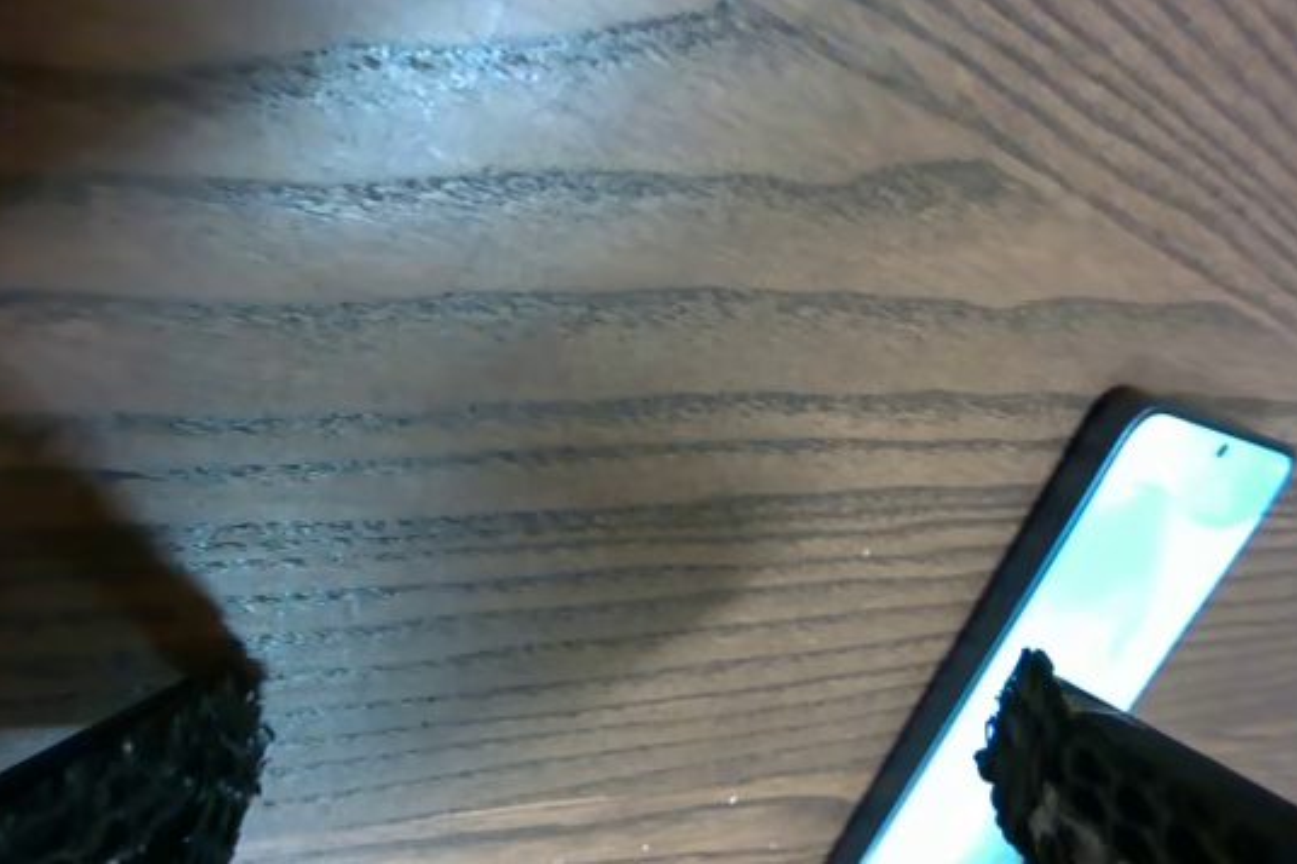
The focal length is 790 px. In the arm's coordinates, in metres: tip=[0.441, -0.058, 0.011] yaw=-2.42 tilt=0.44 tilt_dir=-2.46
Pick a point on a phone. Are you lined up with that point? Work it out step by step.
Phone: pixel (1169, 480)
Spot straight below the gripper: (563, 602)
Error right in the picture ≈ 0.129 m
Error up in the picture ≈ -0.007 m, ignoring height (the point only appears above the landing spot because of the viewpoint)
Picture right, in the arm's axes = (cos(yaw), sin(yaw)) = (cos(-2.42), sin(-2.42)) = (-0.751, -0.661)
Picture up, in the arm's axes = (-sin(yaw), cos(yaw)) = (0.661, -0.751)
Move = error right · picture right + error up · picture up = 0.129 · (-0.751, -0.661) + (-0.007) · (0.661, -0.751) = (-0.102, -0.080) m
Target = tip + move = (0.441, -0.058) + (-0.102, -0.080) = (0.339, -0.138) m
Length of the move = √((-0.102)² + (-0.080)²) = 0.130 m
Lined up (within 0.02 m)? 0.130 ≥ 0.02, so no
